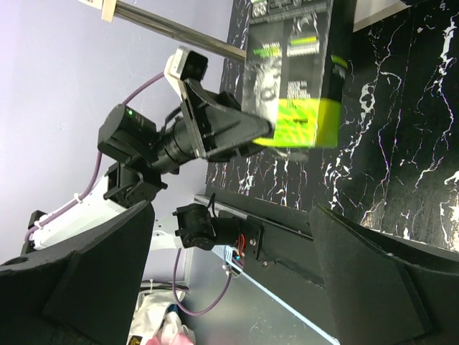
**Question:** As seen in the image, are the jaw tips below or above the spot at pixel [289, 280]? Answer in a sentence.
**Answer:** The jaw tips appear above the spot at pixel [289, 280] in the image.

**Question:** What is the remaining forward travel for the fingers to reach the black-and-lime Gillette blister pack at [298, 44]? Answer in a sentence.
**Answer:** The axial distance from the jaws to the black-and-lime Gillette blister pack is 18.5 cm.

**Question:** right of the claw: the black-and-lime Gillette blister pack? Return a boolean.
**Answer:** True

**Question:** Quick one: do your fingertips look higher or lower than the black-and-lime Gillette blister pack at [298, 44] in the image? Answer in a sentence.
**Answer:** In the image, the fingertips appear lower than the black-and-lime Gillette blister pack at [298, 44].

